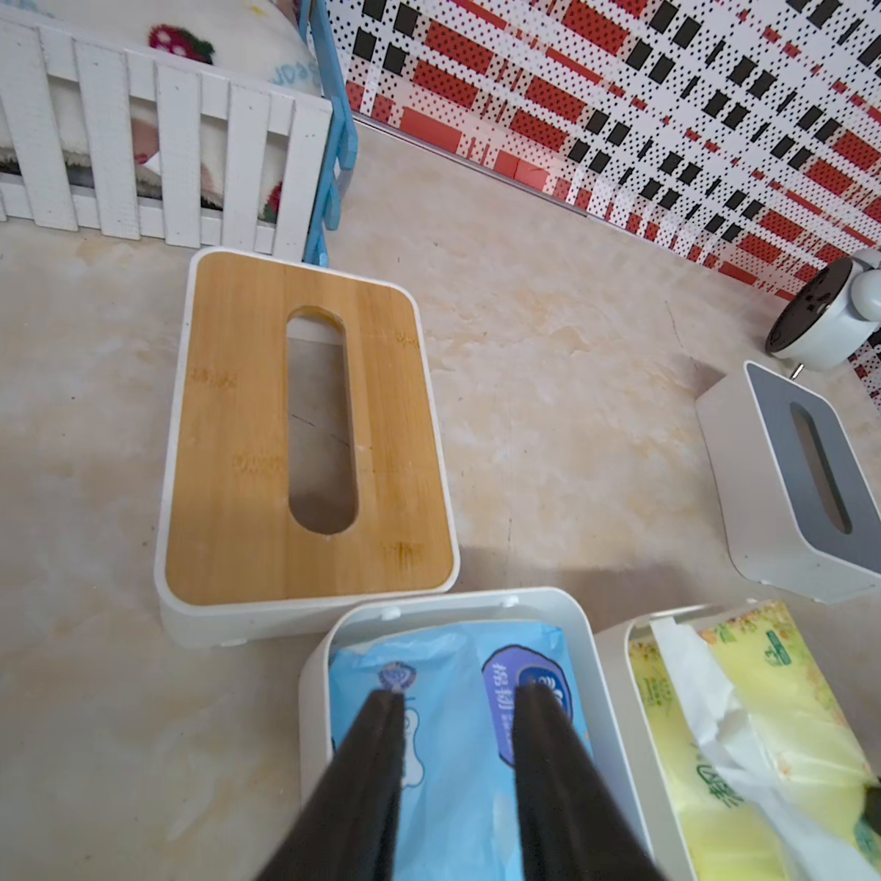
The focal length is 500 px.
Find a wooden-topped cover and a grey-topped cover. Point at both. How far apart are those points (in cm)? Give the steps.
Wooden-topped cover: at (237, 426), depth ~ 21.3 cm
Grey-topped cover: at (811, 458), depth ~ 42.0 cm
Gap in the image plane ~ 39.7 cm
Depth gap = 42.0 - 21.3 = 20.7 cm
Straight-line distance = sqrt(gap in the image plane**2 + depth gap**2) = sqrt(39.7**2 + 20.7**2) = 44.8 cm
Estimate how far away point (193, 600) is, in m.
0.175
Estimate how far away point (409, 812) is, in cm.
16.7
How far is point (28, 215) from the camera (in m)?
0.274
